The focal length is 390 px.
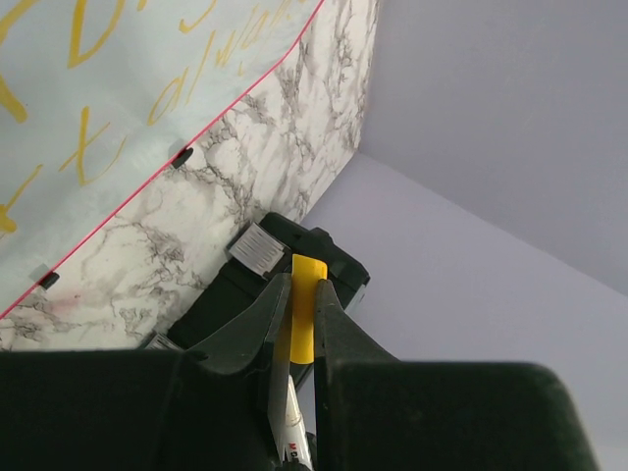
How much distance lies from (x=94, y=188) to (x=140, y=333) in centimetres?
36.0

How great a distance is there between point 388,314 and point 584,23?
1.917 feet

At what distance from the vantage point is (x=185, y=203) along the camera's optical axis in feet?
1.491

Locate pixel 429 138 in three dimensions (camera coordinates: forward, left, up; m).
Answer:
(0.813, -0.239, 0.215)

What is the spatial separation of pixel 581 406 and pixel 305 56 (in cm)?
81.0

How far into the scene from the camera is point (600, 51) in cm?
50.1

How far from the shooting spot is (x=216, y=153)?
0.454 m

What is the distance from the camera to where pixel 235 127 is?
456mm

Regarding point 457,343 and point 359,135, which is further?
point 359,135

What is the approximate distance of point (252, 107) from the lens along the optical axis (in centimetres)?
46.5

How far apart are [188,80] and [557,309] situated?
0.878 meters

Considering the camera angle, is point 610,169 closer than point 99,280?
No

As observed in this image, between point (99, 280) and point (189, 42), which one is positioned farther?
point (99, 280)

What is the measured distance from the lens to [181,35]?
163 mm

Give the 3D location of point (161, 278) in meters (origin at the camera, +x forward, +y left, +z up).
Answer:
(0.496, 0.201, -0.049)

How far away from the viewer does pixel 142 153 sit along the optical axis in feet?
0.816

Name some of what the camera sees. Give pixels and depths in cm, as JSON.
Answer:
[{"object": "small yellow cap", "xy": [305, 314], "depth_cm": 10.3}]

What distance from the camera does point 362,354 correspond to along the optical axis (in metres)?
0.077
